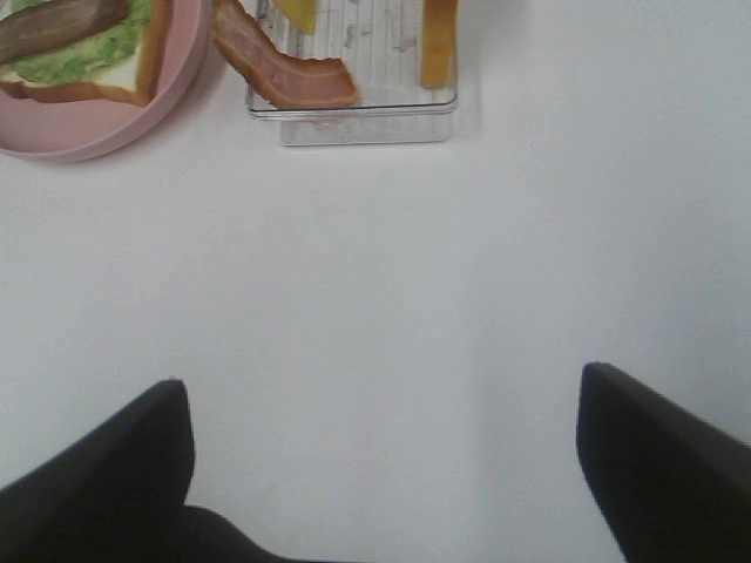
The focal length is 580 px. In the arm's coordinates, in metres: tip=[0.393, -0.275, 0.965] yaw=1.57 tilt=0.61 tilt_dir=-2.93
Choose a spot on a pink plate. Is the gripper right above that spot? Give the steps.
Pink plate: at (72, 131)
Where the gripper would land: (422, 402)
Error right in the image ≈ -0.253 m
Error up in the image ≈ 0.192 m
Image right, in the arm's axes = (cos(yaw), sin(yaw)) = (cos(1.57), sin(1.57)) = (0.001, 1.000)
Image up, in the arm's axes = (-sin(yaw), cos(yaw)) = (-1.000, 0.001)
Move = error right × image right + error up × image up = -0.253 × (0.001, 1.000) + 0.192 × (-1.000, 0.001) = (-0.192, -0.253) m
Target = tip + move = (0.393, -0.275) + (-0.192, -0.253) = (0.201, -0.528) m
Length of the move = √((-0.192)² + (-0.253)²) = 0.318 m
Lined up (within 0.02 m)? 0.318 ≥ 0.02, so no
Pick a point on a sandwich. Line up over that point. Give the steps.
Sandwich: at (113, 63)
Where the gripper would land: (422, 402)
Error right in the image ≈ -0.216 m
Error up in the image ≈ 0.235 m
Image right, in the arm's axes = (cos(yaw), sin(yaw)) = (cos(1.57), sin(1.57)) = (0.001, 1.000)
Image up, in the arm's axes = (-sin(yaw), cos(yaw)) = (-1.000, 0.001)
Move = error right × image right + error up × image up = -0.216 × (0.001, 1.000) + 0.235 × (-1.000, 0.001) = (-0.235, -0.216) m
Target = tip + move = (0.393, -0.275) + (-0.235, -0.216) = (0.158, -0.491) m
Length of the move = √((-0.235)² + (-0.216)²) = 0.319 m
Lined up already (within 0.02 m)? 0.319 ≥ 0.02, so no
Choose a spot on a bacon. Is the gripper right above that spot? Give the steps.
Bacon: at (293, 82)
Where the gripper would land: (422, 402)
Error right in the image ≈ -0.081 m
Error up in the image ≈ 0.207 m
Image right, in the arm's axes = (cos(yaw), sin(yaw)) = (cos(1.57), sin(1.57)) = (0.001, 1.000)
Image up, in the arm's axes = (-sin(yaw), cos(yaw)) = (-1.000, 0.001)
Move = error right × image right + error up × image up = -0.081 × (0.001, 1.000) + 0.207 × (-1.000, 0.001) = (-0.207, -0.081) m
Target = tip + move = (0.393, -0.275) + (-0.207, -0.081) = (0.186, -0.356) m
Length of the move = √((-0.207)² + (-0.081)²) = 0.222 m
Lined up (within 0.02 m)? 0.222 ≥ 0.02, so no
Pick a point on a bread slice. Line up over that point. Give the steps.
Bread slice: at (129, 82)
Where the gripper would land: (422, 402)
Error right in the image ≈ -0.202 m
Error up in the image ≈ 0.219 m
Image right, in the arm's axes = (cos(yaw), sin(yaw)) = (cos(1.57), sin(1.57)) = (0.001, 1.000)
Image up, in the arm's axes = (-sin(yaw), cos(yaw)) = (-1.000, 0.001)
Move = error right × image right + error up × image up = -0.202 × (0.001, 1.000) + 0.219 × (-1.000, 0.001) = (-0.219, -0.202) m
Target = tip + move = (0.393, -0.275) + (-0.219, -0.202) = (0.174, -0.477) m
Length of the move = √((-0.219)² + (-0.202)²) = 0.298 m
Lined up already (within 0.02 m)? 0.298 ≥ 0.02, so no
